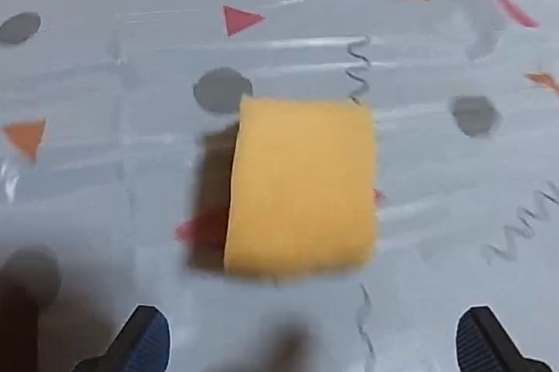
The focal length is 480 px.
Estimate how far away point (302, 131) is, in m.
0.18
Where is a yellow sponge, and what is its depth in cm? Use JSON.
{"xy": [303, 214], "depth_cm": 17.1}
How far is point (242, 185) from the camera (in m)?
0.17
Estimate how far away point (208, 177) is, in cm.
21.5
